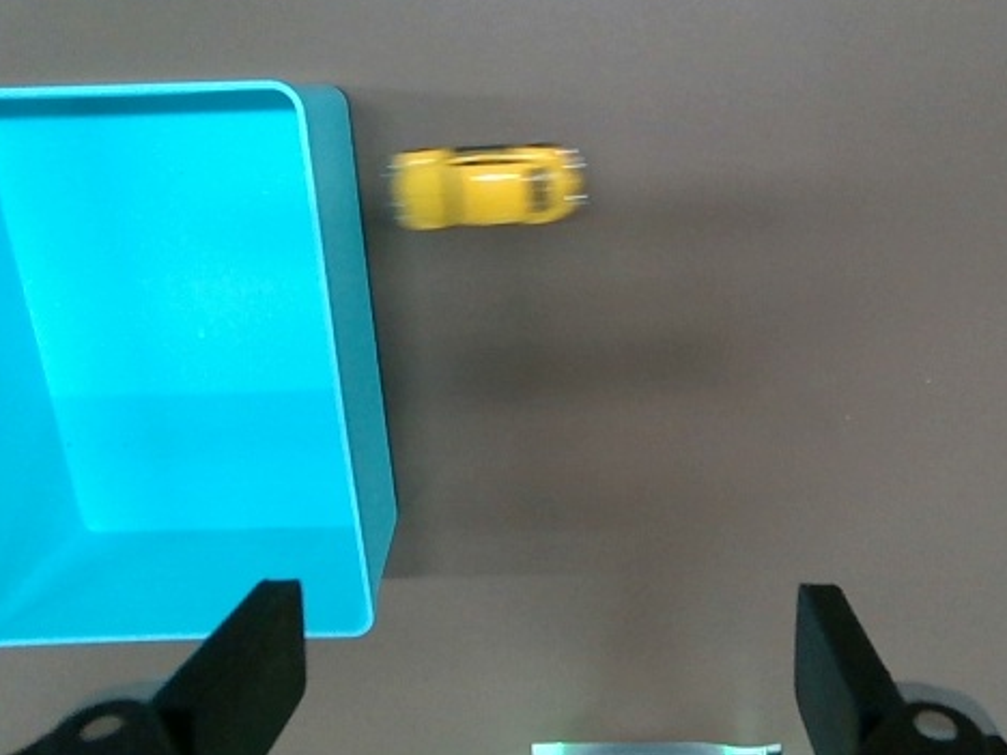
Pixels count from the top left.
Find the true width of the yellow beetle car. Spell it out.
Five centimetres
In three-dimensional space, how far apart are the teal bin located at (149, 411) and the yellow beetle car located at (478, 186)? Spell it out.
Twenty-eight centimetres
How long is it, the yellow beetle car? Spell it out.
Eleven centimetres
